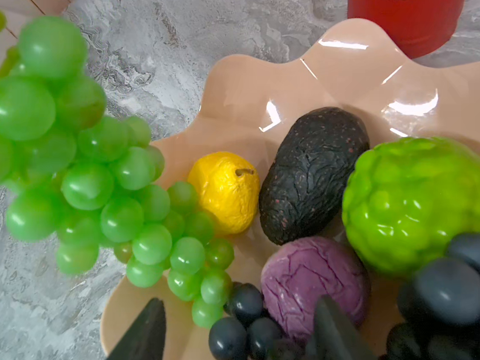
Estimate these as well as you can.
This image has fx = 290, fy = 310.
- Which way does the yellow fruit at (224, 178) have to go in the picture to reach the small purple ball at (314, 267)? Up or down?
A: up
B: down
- B
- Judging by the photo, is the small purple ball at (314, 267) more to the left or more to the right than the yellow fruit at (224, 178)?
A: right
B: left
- A
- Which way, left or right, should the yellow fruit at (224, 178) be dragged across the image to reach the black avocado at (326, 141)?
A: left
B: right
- B
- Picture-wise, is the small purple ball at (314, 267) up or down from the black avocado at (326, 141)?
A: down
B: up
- A
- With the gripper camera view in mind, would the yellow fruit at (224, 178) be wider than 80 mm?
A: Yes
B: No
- B
